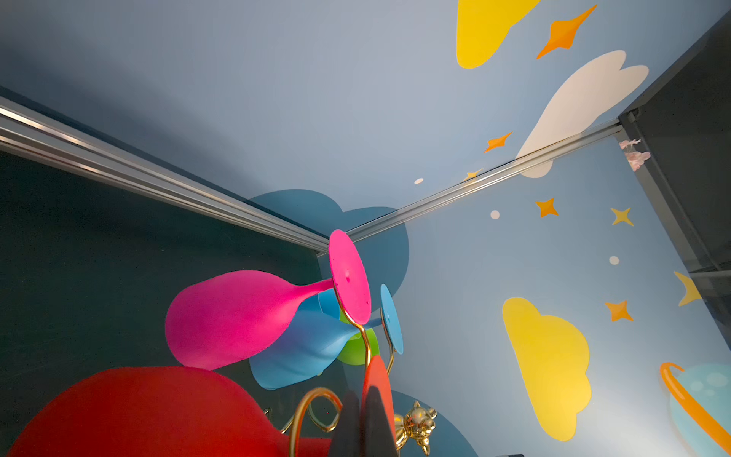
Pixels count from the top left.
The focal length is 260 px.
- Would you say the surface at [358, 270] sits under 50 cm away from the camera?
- yes
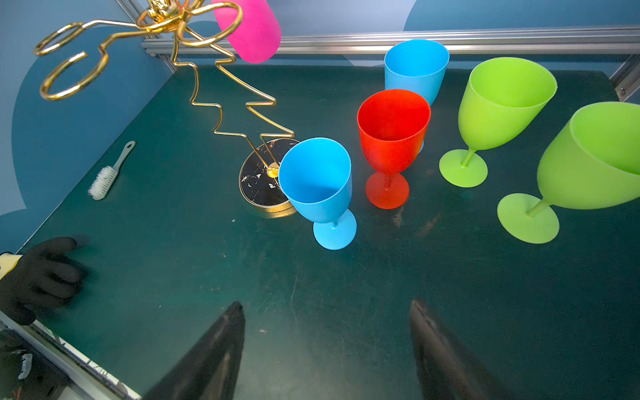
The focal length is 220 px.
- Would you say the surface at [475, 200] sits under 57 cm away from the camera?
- yes
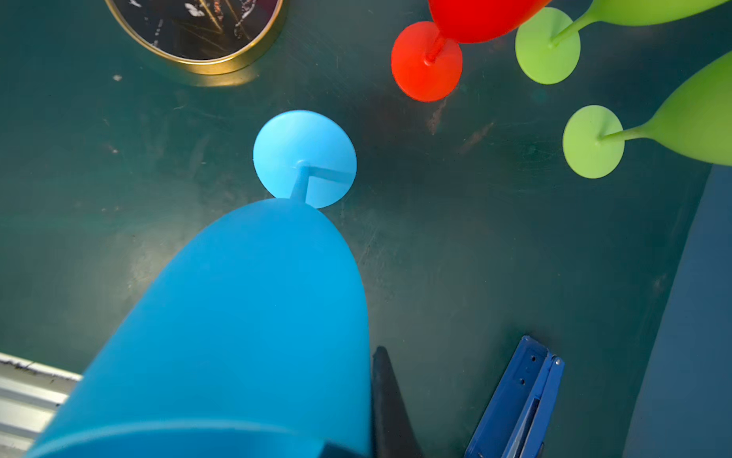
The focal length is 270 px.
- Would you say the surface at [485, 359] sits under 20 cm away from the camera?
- no
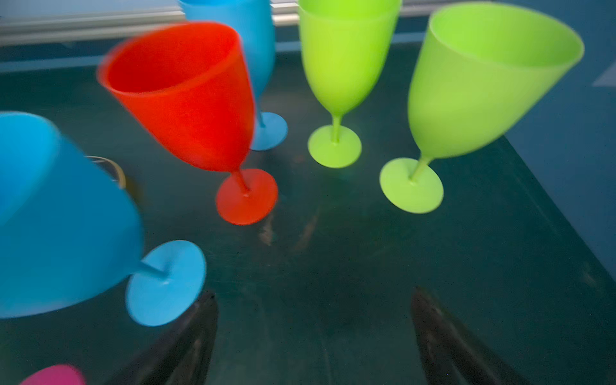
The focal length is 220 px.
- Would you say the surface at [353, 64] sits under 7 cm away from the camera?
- no
